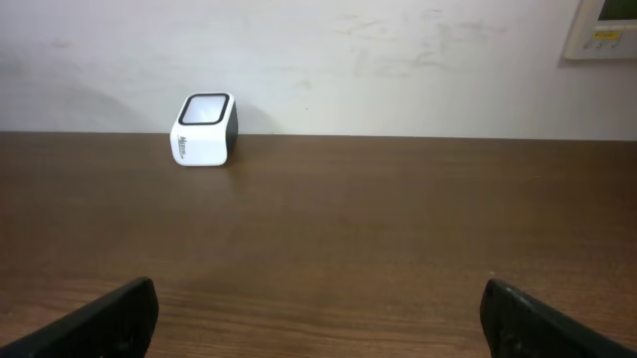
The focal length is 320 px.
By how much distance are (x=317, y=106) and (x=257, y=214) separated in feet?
0.923

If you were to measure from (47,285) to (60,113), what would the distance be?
51.2cm

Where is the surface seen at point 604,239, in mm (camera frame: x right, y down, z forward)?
(321, 68, 355)

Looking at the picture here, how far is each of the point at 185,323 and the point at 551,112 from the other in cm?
66.3

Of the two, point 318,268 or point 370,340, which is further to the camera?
point 318,268

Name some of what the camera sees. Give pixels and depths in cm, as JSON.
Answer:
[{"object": "panel", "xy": [607, 29], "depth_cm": 50.2}, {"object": "scanner", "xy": [205, 129], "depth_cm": 51.1}]

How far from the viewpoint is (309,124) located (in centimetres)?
63.4

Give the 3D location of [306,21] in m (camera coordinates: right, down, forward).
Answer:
(-0.016, -0.263, 0.541)

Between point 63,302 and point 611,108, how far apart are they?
0.837m

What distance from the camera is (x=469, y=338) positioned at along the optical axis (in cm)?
25.7

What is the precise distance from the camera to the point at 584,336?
0.203 feet

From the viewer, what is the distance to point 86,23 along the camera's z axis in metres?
0.577

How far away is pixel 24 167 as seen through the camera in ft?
1.794

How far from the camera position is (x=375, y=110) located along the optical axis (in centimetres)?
60.8

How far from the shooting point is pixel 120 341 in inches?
3.16

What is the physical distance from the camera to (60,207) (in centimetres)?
43.9

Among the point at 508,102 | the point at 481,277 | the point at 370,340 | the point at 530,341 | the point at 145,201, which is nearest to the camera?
the point at 530,341

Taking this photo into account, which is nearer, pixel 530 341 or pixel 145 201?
pixel 530 341
